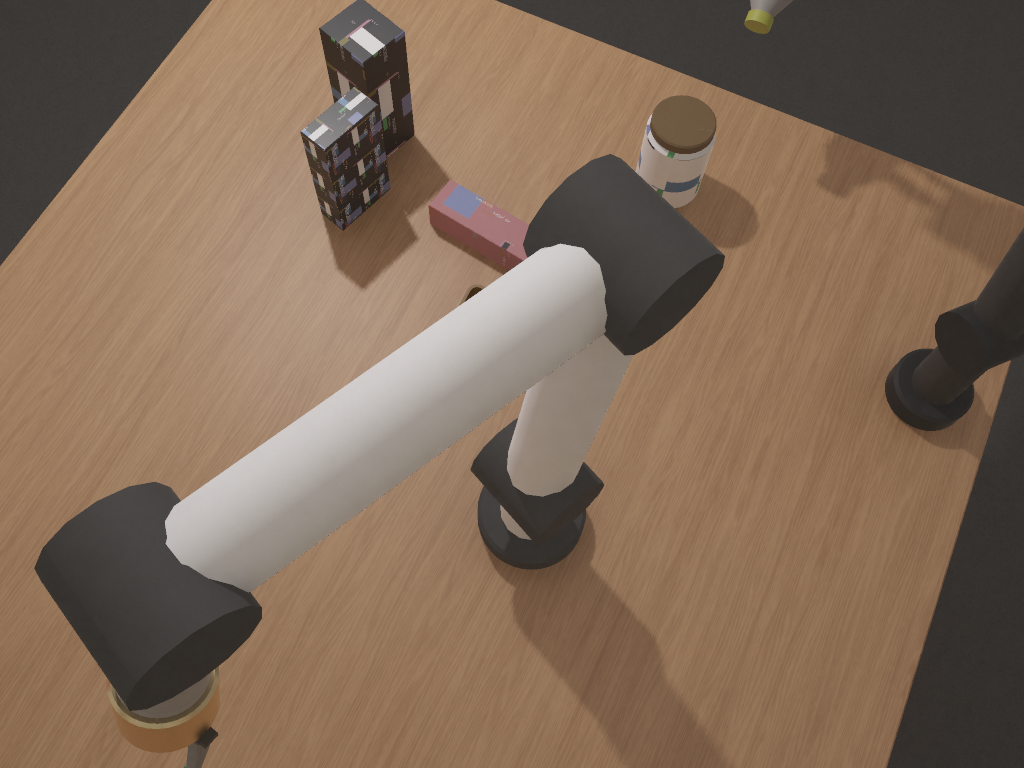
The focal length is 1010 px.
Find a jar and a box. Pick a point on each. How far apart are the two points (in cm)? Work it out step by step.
Jar: pixel (677, 148), depth ≈ 117.2 cm
Box: pixel (347, 157), depth ≈ 115.4 cm
Offset across the image ≈ 38.1 cm
Depth offset = 117.2 - 115.4 = 1.8 cm
Total distance = sqrt(offset across the image^2 + depth offset^2) = sqrt(38.1^2 + 1.8^2) = 38.1 cm
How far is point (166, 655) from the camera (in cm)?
54.2
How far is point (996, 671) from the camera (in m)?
1.76
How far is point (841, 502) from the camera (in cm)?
113.6
